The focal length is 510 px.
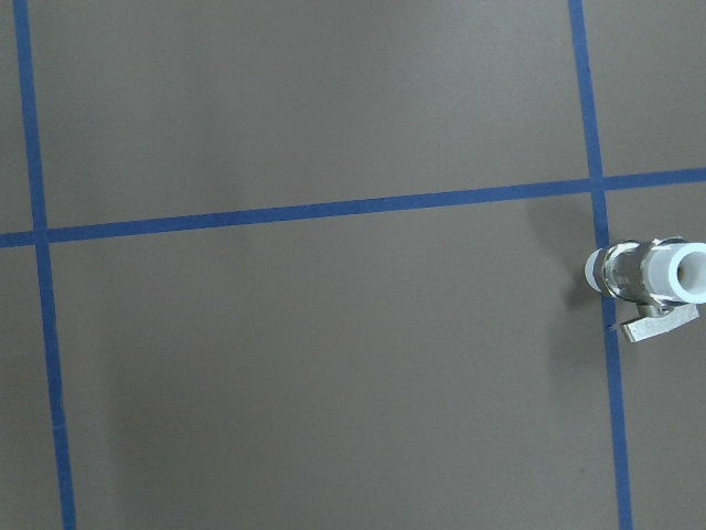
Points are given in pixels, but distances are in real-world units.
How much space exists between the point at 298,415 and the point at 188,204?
0.562 ft

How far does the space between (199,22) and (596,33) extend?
28.6 cm

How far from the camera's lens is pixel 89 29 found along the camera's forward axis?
36.9 centimetres

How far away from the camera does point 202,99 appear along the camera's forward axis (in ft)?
1.210

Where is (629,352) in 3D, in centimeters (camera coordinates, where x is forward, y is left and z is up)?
(36.7, -19.8, -6.1)

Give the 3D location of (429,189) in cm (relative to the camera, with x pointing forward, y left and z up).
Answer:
(36.8, -5.5, 5.6)

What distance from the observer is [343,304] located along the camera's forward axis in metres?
0.369

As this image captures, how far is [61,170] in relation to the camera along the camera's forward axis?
1.211 ft

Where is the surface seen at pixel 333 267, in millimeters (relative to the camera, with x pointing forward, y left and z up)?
(369, 14, 0)

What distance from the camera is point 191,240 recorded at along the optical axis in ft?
1.210

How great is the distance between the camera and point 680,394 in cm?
36.6

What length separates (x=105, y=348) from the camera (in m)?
0.369

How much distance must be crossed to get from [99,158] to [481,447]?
345mm

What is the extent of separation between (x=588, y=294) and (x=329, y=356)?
7.52 inches

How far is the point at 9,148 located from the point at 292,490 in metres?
0.321

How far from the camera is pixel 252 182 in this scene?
368 mm

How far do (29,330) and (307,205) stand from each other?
0.723 feet

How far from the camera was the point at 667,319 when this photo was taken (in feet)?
1.154
